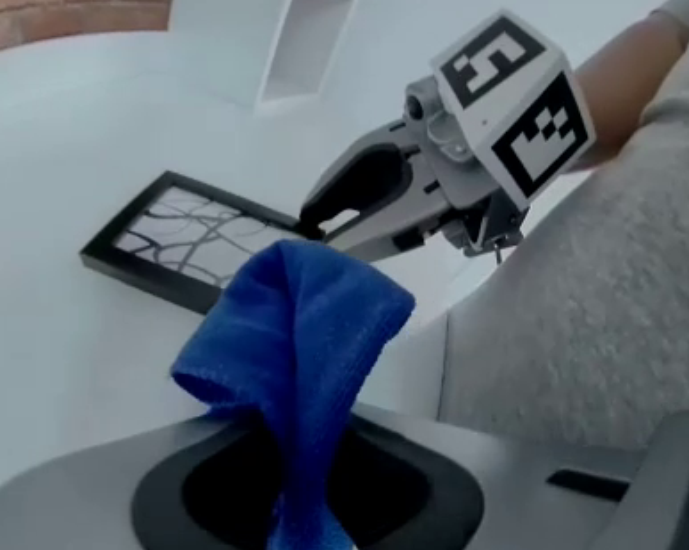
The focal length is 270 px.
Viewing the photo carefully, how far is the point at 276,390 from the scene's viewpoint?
0.283ft

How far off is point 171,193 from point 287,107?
1.230 feet

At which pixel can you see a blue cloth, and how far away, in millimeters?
[294,333], 101 millimeters

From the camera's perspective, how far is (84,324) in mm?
100

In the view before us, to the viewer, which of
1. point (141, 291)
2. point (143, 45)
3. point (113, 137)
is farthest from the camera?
point (143, 45)

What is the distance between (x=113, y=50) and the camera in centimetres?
24.4

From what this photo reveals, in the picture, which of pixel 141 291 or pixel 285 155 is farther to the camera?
pixel 285 155

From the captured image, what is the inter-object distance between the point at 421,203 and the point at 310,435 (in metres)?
0.132

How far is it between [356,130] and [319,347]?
535 mm

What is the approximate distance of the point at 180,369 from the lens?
86mm

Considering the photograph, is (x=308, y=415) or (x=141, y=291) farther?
(x=141, y=291)

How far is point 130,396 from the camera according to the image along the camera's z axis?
9.5 cm

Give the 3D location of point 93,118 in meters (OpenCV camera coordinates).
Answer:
(-0.283, -0.188, 0.201)

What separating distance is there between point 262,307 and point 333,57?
2.095 ft

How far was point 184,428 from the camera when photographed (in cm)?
6.7

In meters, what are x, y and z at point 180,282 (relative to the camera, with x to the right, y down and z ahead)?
(-0.096, 0.004, 0.139)

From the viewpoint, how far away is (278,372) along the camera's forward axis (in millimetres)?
91

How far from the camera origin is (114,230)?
133 mm
